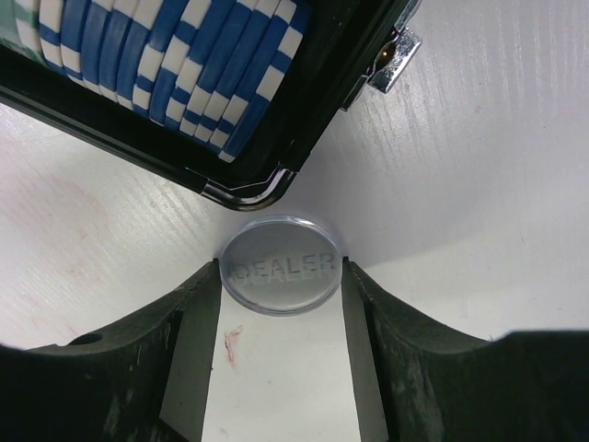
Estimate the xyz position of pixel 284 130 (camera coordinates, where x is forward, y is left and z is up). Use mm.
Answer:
(81, 3, 21)

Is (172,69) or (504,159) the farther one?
(504,159)

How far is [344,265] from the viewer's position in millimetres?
139

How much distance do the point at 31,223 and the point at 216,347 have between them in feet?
0.319

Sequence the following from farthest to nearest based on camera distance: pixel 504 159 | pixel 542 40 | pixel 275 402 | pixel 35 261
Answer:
pixel 275 402 > pixel 35 261 > pixel 504 159 > pixel 542 40

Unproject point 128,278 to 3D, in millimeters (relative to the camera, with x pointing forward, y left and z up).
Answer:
(154, 72, -24)

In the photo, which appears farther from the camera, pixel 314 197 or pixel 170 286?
pixel 170 286

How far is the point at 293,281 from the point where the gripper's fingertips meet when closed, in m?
0.008

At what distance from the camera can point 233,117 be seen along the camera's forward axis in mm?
71

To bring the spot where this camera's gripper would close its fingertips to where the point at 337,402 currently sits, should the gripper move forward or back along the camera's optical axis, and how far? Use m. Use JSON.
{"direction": "forward", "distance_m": 0.058}

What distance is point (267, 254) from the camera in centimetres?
14.6

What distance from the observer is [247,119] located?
0.234ft

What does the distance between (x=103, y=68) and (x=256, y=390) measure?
18.1 cm

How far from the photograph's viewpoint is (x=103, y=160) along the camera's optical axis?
0.410ft

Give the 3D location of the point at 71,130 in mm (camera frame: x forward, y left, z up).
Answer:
(84, 53, 22)

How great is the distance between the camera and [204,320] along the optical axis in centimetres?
11.4

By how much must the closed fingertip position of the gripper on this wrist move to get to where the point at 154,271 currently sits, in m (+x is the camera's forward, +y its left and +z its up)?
(0.003, 0.054, -0.001)

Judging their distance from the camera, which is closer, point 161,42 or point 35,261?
point 161,42

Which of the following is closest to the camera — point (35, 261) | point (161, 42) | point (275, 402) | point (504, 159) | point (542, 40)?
point (161, 42)

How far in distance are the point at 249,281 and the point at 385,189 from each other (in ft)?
0.221

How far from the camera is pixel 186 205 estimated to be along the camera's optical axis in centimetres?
13.5

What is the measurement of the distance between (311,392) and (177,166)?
0.160m

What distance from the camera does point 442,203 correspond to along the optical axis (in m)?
0.136

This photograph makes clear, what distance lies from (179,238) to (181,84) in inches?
3.39

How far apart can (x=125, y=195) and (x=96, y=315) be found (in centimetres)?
6.9

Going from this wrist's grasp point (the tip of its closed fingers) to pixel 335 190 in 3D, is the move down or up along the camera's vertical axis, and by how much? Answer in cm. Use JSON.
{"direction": "up", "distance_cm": 3.2}

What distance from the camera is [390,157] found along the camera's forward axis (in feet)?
0.413
